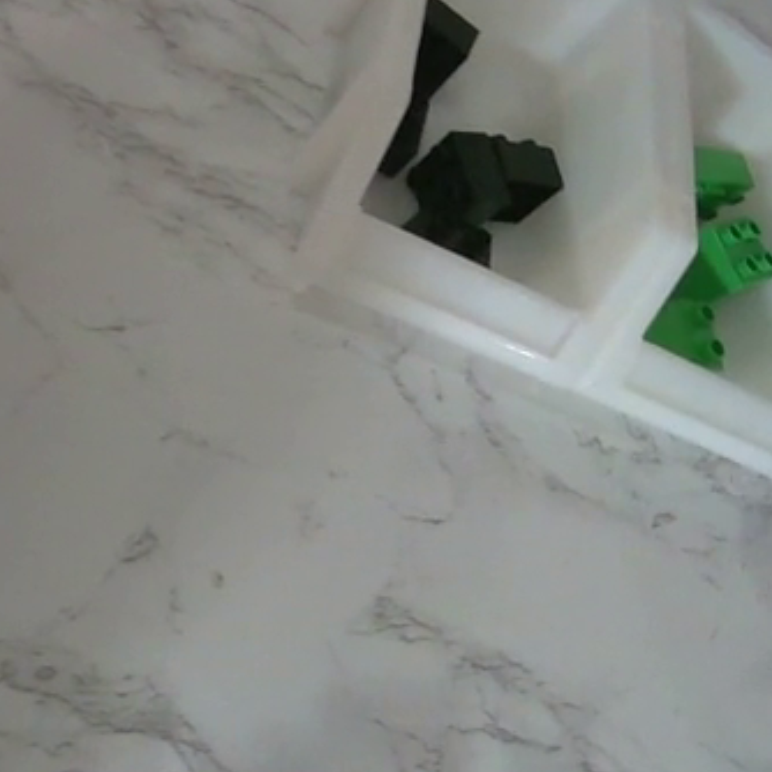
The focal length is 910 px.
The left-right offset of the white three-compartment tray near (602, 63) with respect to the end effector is 11.2 cm right.
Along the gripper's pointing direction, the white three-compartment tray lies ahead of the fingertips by 33.6 cm.
